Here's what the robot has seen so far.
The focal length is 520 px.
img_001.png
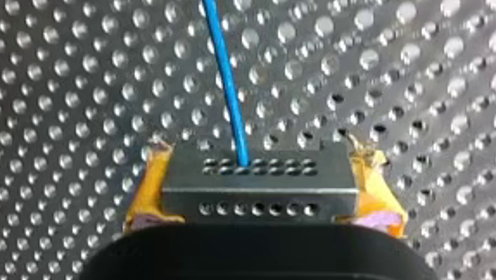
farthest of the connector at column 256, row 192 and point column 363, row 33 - point column 363, row 33
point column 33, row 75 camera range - 33.4 centimeters
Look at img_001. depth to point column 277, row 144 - 32.1 centimeters
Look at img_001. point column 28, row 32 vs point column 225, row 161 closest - point column 225, row 161
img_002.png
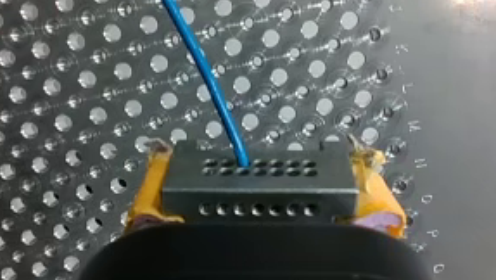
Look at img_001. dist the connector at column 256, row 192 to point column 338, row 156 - 2.3 centimeters
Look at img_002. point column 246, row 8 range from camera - 29.0 centimeters
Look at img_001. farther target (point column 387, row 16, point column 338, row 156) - point column 387, row 16
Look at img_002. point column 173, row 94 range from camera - 30.5 centimeters
